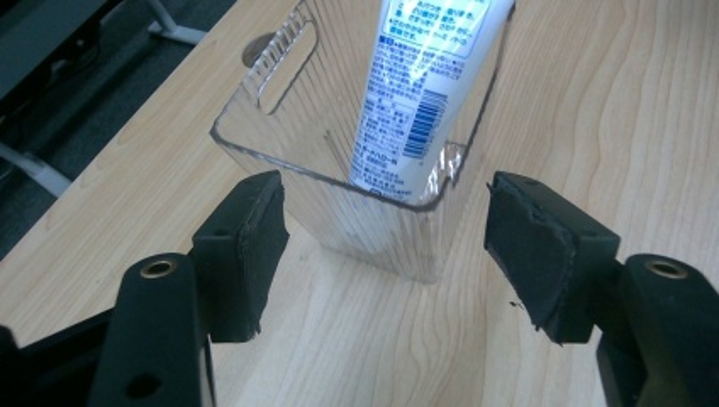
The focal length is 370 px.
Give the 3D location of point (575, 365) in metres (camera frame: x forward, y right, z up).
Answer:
(0.177, 0.105, -0.079)

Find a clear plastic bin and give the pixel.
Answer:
(339, 170)

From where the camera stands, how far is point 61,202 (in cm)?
30.6

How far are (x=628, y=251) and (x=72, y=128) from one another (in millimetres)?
1748

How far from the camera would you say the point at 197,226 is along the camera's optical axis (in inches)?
10.42

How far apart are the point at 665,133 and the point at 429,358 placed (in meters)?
0.20

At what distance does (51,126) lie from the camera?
1417 mm

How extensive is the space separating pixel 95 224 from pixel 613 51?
40.8 cm

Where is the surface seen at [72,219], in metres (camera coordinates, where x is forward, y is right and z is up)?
(0.294, -0.232, -0.013)

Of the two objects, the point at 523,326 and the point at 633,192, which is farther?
the point at 633,192

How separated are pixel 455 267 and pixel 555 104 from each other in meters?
0.14

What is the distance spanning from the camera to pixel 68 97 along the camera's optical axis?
1485 mm

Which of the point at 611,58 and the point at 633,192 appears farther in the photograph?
the point at 611,58

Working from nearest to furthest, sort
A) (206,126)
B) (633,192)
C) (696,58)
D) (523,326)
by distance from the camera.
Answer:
(523,326) < (633,192) < (696,58) < (206,126)

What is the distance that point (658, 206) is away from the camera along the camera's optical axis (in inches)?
8.03

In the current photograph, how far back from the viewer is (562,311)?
7.7 cm

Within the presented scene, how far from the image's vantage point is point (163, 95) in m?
0.34

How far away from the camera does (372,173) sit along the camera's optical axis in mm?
188
